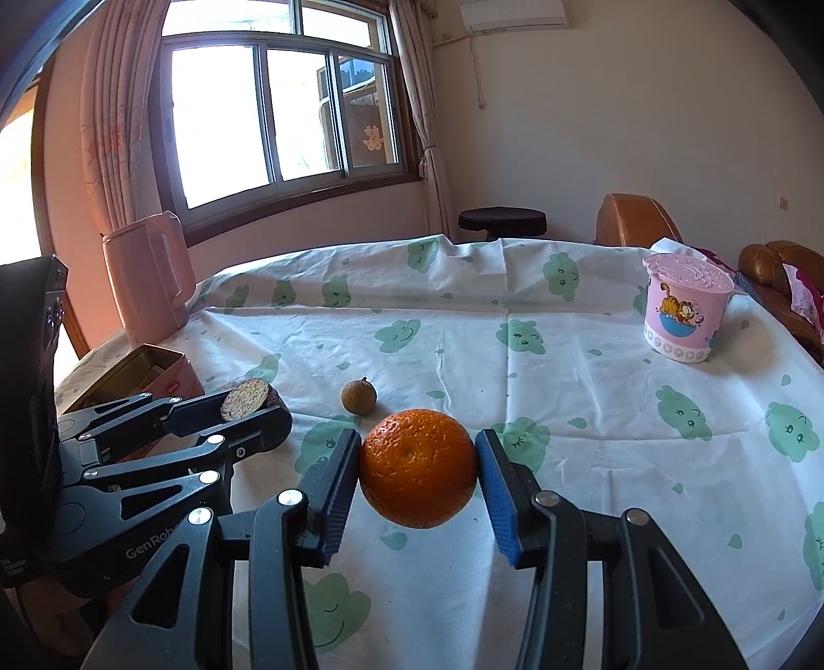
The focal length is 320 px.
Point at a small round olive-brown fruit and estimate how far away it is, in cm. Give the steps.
Position in the image: (359, 396)
Endpoints: (353, 380), (364, 414)
Apparent span = √((364 − 353)² + (414 − 380)²) = 36 px
True span ≈ 2.6 cm
Depth = focal length × true span / apparent span = 320 × 2.6 / 36 = 23.1 cm
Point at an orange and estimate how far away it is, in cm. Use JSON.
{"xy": [418, 462], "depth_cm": 10.3}
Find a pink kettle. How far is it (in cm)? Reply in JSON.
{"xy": [164, 275], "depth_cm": 40.2}
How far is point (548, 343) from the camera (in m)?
0.282
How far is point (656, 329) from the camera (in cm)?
24.5
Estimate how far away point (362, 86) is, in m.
1.569
